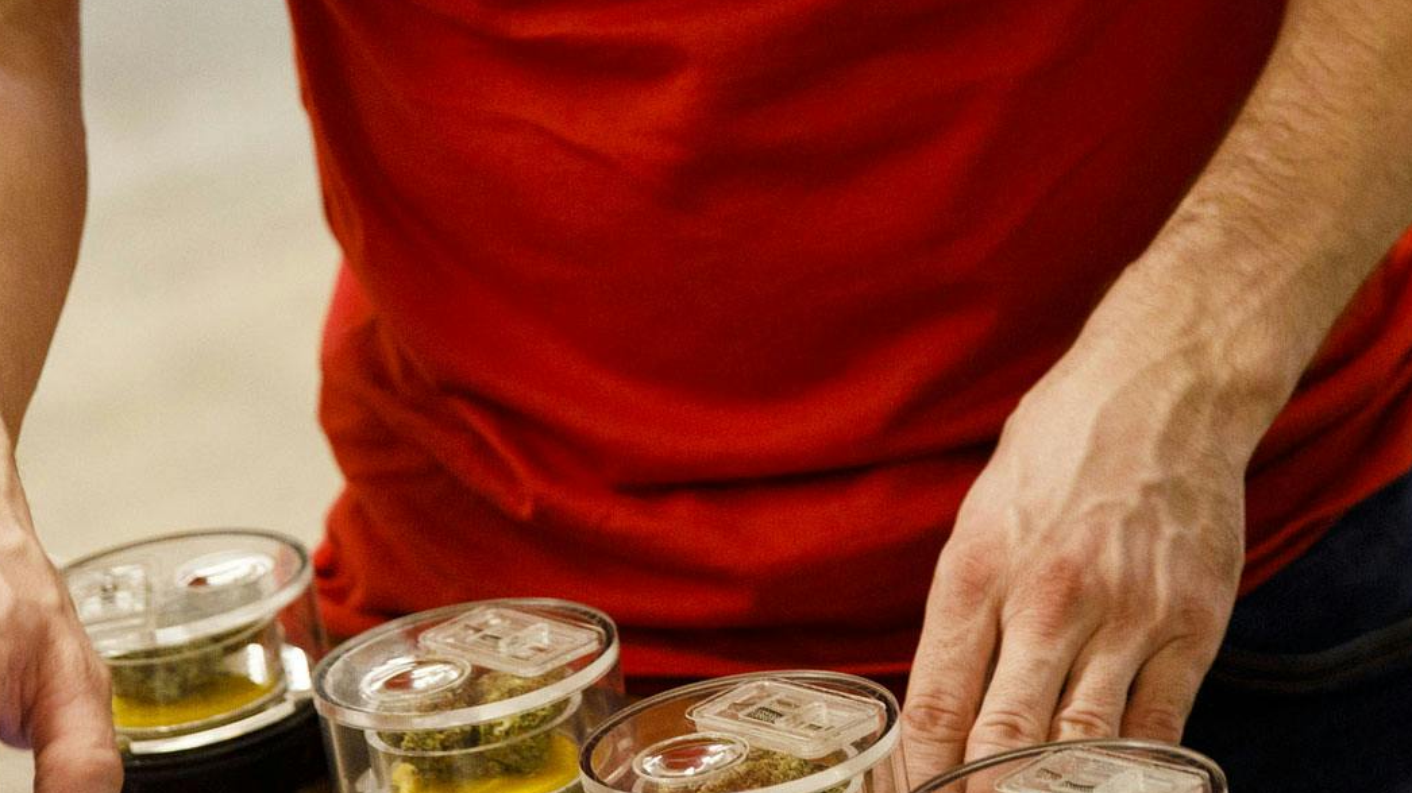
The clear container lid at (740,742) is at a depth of 1328 mm.
